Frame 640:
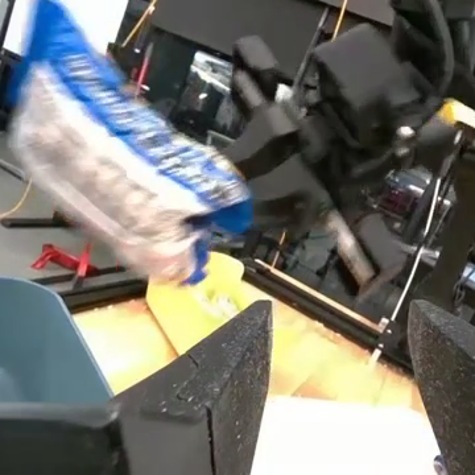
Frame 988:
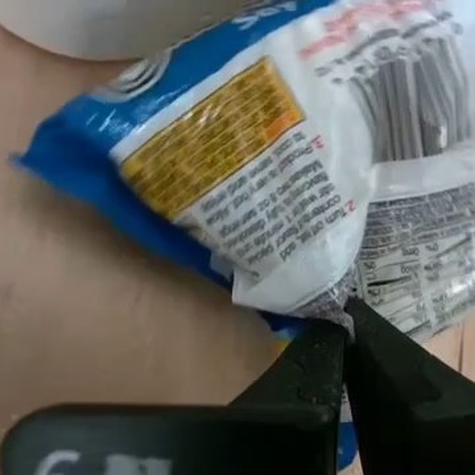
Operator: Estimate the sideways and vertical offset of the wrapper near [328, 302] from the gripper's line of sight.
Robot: 0.4 centimetres left and 1.1 centimetres up
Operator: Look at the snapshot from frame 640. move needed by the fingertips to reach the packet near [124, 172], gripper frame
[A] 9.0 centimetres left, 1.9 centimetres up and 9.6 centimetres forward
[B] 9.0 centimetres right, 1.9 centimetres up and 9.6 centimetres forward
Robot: [A] 9.0 centimetres left, 1.9 centimetres up and 9.6 centimetres forward
